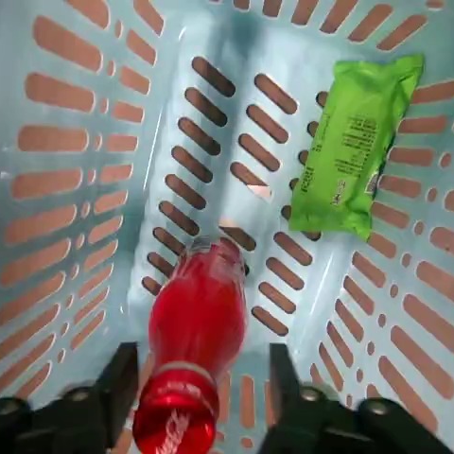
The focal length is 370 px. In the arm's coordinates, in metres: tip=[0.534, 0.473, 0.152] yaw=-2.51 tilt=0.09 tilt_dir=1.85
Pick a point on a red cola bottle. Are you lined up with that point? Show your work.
Red cola bottle: pixel (197, 331)
Where the gripper would land: (205, 356)
Offset right in the picture ≈ -0.003 m
Offset up in the picture ≈ 0.012 m
Picture right, in the arm's axes = (cos(yaw), sin(yaw)) = (cos(-2.51), sin(-2.51)) = (-0.807, -0.590)
Picture up, in the arm's axes = (-sin(yaw), cos(yaw)) = (0.590, -0.807)
Move = offset right * picture right + offset up * picture up = -0.003 * (-0.807, -0.590) + 0.012 * (0.590, -0.807) = (0.010, -0.008) m
New position = tip + move = (0.534, 0.473) + (0.010, -0.008) = (0.544, 0.465) m
Distance to move = sqrt(0.010^2 + (-0.008)^2) = 0.013 m
Lined up (within 0.02 m)? 0.013 < 0.02, so yes
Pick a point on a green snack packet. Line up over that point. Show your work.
Green snack packet: pixel (352, 146)
Where the gripper would land: (205, 356)
Offset right in the picture ≈ 0.086 m
Offset up in the picture ≈ 0.088 m
Picture right, in the arm's axes = (cos(yaw), sin(yaw)) = (cos(-2.51), sin(-2.51)) = (-0.807, -0.590)
Picture up, in the arm's axes = (-sin(yaw), cos(yaw)) = (0.590, -0.807)
Move = offset right * picture right + offset up * picture up = 0.086 * (-0.807, -0.590) + 0.088 * (0.590, -0.807) = (-0.017, -0.122) m
New position = tip + move = (0.534, 0.473) + (-0.017, -0.122) = (0.517, 0.351) m
Distance to move = sqrt((-0.017)^2 + (-0.122)^2) = 0.123 m
Lined up before moving (within 0.02 m)? 0.123 >= 0.02, so no
